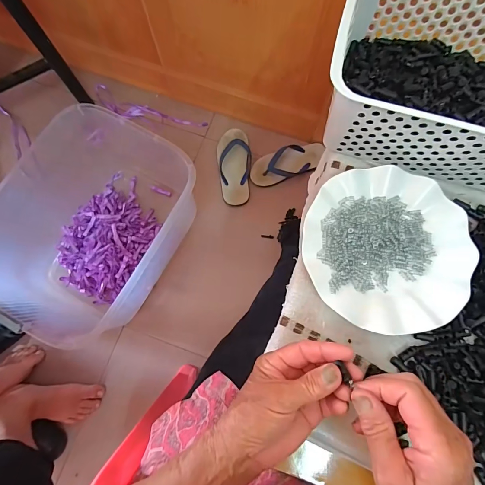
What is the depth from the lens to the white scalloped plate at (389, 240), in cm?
34.4
